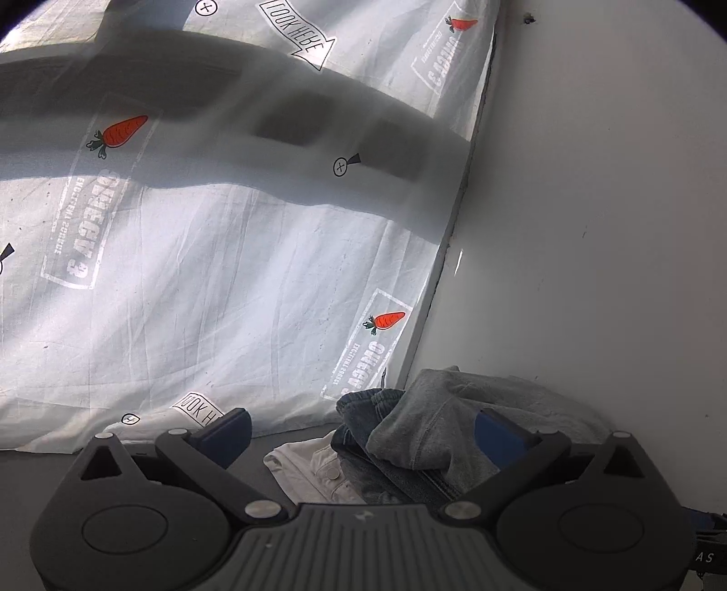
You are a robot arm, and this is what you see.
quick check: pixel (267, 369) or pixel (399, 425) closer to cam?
pixel (399, 425)

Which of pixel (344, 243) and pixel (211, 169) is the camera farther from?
pixel (344, 243)

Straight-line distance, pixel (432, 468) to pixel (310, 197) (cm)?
around 34.4 cm

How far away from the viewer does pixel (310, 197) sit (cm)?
around 39.7 cm

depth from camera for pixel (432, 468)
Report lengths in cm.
around 32.3 cm

